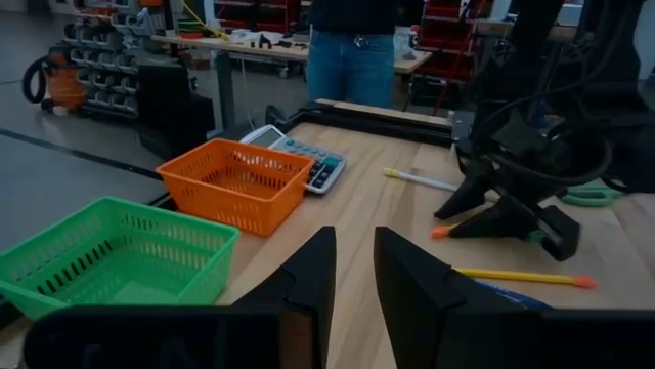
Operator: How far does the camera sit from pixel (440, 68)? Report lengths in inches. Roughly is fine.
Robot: Depth: 127in.
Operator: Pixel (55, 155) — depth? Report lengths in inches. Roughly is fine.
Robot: About 91in.
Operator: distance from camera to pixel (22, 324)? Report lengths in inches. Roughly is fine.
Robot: The depth is 10in.
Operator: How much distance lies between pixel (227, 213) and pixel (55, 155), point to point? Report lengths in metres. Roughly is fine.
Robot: Estimated: 2.69m.
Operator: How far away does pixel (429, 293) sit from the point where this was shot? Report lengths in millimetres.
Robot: The depth is 64mm.
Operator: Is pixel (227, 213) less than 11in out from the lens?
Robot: nope
